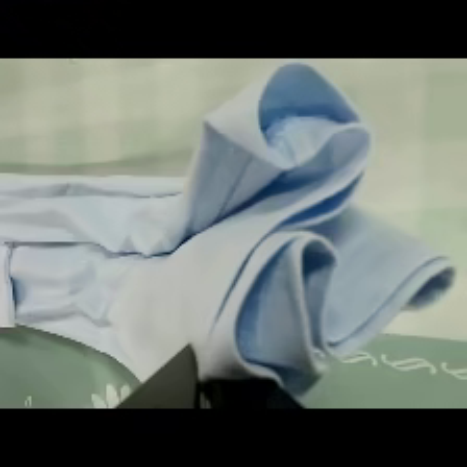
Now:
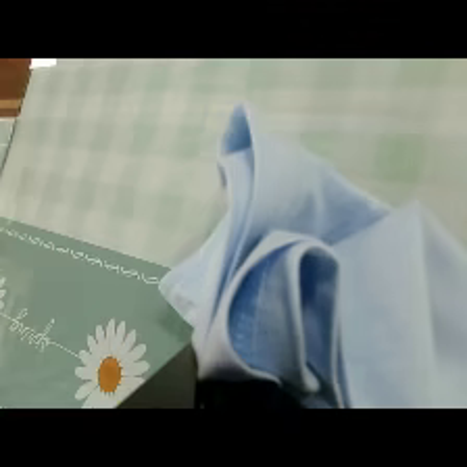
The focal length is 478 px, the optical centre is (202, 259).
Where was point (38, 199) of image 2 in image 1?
out of view
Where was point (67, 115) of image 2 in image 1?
out of view
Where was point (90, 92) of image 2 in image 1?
out of view
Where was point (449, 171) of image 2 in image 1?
[99, 164]
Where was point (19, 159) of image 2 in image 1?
out of view
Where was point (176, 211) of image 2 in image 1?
out of view
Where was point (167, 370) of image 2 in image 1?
on the gripper
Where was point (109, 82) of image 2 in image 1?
out of view
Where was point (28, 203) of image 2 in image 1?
out of view
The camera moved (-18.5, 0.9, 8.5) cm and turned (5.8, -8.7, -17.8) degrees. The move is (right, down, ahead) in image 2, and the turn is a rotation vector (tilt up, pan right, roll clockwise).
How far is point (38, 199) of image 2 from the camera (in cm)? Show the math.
In image 1: out of view, so can't triangulate
Estimated depth ≈ 70.1 cm
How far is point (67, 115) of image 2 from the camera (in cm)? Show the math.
In image 1: out of view, so can't triangulate
Estimated depth ≈ 69.2 cm
